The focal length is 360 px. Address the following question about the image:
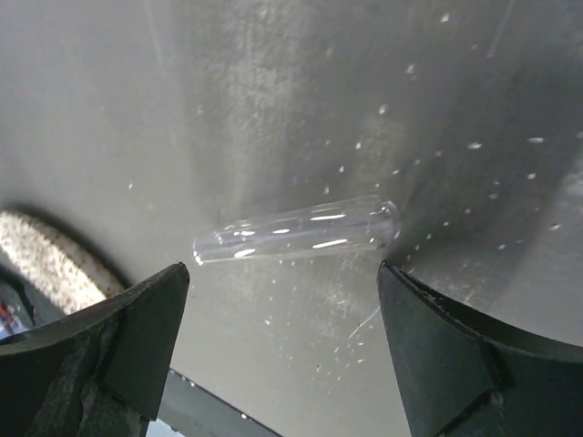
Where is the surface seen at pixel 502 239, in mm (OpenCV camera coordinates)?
(72, 6, 121)

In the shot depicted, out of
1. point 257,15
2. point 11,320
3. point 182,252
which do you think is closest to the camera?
point 257,15

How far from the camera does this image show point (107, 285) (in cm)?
25.3

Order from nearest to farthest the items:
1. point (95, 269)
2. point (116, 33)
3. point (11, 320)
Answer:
point (116, 33) < point (95, 269) < point (11, 320)

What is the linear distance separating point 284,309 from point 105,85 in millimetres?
145

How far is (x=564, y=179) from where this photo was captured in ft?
0.339

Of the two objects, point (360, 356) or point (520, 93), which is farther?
point (360, 356)

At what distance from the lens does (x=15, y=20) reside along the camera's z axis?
0.175 m

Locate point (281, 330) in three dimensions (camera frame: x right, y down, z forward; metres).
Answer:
(-0.006, 0.063, 0.209)

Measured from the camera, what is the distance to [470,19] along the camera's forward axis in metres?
0.094

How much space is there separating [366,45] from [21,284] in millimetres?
436

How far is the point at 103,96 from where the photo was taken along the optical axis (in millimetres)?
174

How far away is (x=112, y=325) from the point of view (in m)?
0.085

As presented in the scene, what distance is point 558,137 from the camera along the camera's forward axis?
0.099m

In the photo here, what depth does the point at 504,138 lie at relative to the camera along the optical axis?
105mm

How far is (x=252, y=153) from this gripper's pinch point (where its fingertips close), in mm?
51

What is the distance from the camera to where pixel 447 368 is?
0.276 ft

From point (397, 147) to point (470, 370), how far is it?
7.4cm

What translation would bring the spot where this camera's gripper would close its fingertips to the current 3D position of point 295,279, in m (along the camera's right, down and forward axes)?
(0.006, 0.009, 0.031)

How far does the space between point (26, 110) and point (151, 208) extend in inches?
3.85

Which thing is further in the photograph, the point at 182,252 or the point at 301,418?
the point at 301,418

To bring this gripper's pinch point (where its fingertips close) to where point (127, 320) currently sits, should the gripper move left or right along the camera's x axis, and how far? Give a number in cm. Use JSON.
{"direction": "left", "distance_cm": 3.9}

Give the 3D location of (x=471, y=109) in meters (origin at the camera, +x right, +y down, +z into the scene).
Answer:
(0.053, -0.033, 0.105)

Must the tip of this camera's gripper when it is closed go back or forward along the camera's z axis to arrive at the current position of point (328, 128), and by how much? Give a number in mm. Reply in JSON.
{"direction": "back", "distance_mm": 20}

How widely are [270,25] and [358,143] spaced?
50mm

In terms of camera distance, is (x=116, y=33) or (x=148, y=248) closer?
(x=116, y=33)
